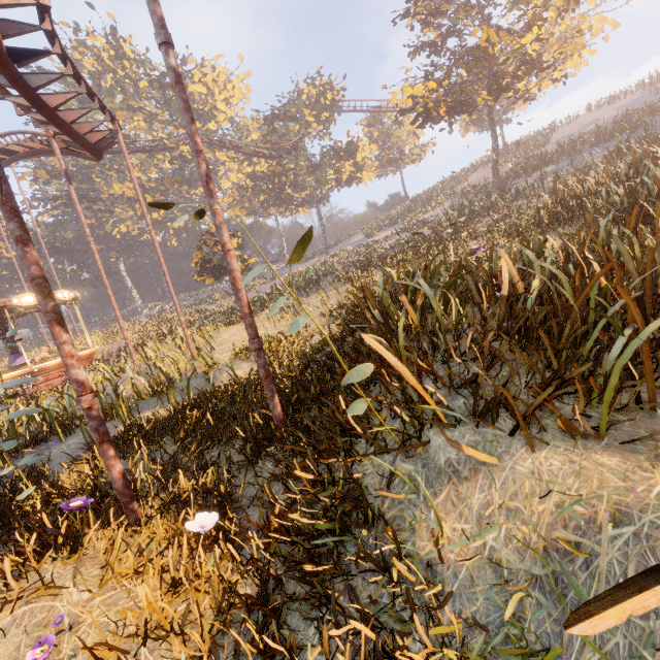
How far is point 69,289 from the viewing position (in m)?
51.3

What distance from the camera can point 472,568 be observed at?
6.97ft

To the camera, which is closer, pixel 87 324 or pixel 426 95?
pixel 426 95

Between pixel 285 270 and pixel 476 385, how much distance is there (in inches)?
2068

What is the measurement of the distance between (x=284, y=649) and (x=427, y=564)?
107 centimetres

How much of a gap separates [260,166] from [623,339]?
56642mm

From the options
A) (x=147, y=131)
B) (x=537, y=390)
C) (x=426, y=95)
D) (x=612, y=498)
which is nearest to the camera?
(x=612, y=498)

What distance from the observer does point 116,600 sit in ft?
9.71

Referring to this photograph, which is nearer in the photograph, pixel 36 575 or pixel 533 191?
pixel 36 575

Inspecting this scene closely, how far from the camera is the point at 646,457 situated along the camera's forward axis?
1.97 m

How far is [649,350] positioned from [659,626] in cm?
159

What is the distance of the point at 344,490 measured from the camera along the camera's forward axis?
294 cm

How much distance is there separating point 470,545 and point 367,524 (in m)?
0.72

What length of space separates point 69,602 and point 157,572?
2.55 ft

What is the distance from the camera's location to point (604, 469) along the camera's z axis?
1.91 meters

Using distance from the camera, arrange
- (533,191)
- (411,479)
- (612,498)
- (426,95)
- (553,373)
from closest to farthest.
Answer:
(612,498), (411,479), (553,373), (426,95), (533,191)

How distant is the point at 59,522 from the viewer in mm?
4168

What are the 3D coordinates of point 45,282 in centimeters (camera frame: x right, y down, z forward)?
(-312, -53, 362)

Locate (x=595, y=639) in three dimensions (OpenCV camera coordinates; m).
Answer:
(1.31, 1.53, 1.63)

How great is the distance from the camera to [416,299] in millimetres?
5285

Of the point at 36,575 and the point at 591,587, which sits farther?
the point at 36,575

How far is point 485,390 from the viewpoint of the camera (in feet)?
7.77

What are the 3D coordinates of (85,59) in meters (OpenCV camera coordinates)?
(-35.49, -39.22, 47.81)
